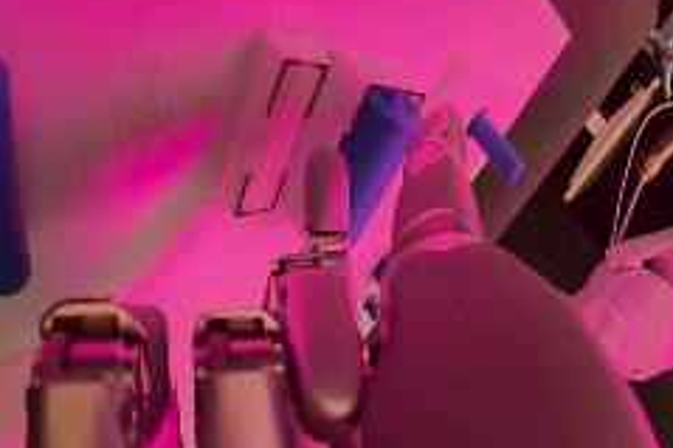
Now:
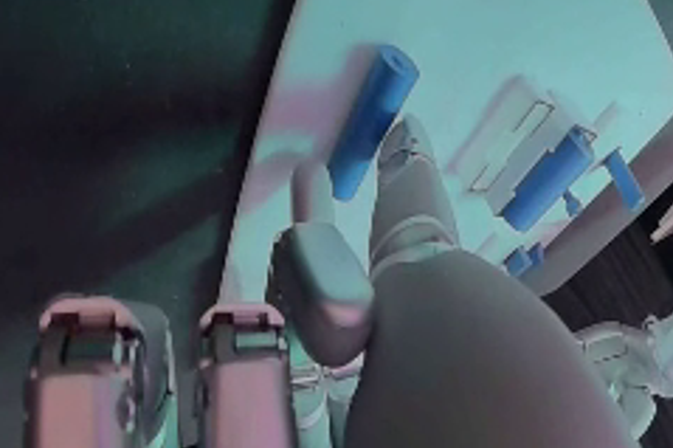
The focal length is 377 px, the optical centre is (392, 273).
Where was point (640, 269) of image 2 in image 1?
[559, 230]
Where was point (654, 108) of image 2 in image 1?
[524, 57]
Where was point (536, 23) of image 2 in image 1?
out of view
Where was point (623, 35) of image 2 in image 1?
out of view
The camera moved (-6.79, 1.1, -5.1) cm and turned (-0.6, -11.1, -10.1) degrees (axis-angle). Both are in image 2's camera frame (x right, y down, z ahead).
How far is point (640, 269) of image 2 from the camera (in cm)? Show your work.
Same point in image 1: (559, 230)
Lens distortion: too large to triangulate
Estimated depth ≈ 198.5 cm
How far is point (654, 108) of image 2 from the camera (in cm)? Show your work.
Same point in image 1: (524, 57)
Lens distortion: too large to triangulate
Estimated depth ≈ 26.8 cm
